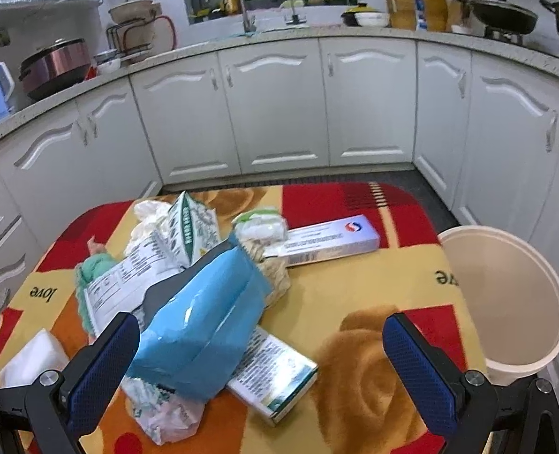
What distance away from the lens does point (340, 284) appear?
0.890 feet

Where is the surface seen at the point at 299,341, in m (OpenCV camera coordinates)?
(0.018, 0.095, 0.228)

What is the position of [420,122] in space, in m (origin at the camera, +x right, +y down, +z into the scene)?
(0.706, -0.514, 1.246)

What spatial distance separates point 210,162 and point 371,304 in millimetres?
1357

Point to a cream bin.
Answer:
(503,299)

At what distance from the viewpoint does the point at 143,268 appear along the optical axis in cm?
20.7

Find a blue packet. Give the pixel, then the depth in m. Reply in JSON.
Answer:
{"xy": [203, 323], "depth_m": 0.160}

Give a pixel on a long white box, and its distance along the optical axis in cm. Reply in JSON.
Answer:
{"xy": [329, 241], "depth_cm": 29.0}

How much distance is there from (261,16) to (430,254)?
1720 mm

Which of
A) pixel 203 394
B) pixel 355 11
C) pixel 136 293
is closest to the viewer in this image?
pixel 203 394

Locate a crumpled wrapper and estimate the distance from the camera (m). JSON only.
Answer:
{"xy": [165, 407], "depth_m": 0.157}

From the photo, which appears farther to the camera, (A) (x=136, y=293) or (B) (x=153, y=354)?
(A) (x=136, y=293)

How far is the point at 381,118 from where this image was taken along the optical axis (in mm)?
1298

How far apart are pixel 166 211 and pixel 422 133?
1.321 metres

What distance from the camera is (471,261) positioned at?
1.407ft

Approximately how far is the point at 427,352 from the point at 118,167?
128.1 centimetres

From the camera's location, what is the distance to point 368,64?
1.138 meters

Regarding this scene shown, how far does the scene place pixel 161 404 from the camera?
0.518 ft

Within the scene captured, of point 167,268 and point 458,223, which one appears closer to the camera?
point 167,268

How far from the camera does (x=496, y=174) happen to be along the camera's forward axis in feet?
2.363

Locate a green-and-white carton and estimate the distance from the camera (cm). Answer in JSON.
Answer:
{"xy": [273, 374], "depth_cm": 18.0}

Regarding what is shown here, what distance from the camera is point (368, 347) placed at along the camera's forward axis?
214 millimetres
